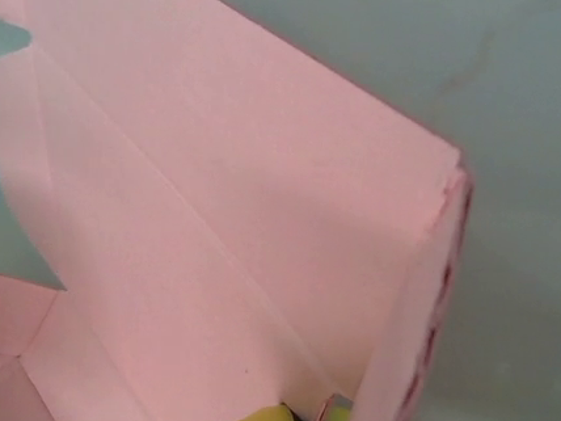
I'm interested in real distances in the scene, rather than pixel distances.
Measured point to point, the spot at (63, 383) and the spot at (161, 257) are 10.1 cm apart.
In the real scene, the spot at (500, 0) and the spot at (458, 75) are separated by 2.3 cm, point to point.
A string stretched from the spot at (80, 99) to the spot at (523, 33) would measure 13.7 cm.
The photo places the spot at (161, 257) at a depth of 14.7 cm.
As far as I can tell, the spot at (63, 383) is 20.9 cm from the camera.
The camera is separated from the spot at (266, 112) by 10.5 cm.
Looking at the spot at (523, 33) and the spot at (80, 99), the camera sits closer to the spot at (523, 33).
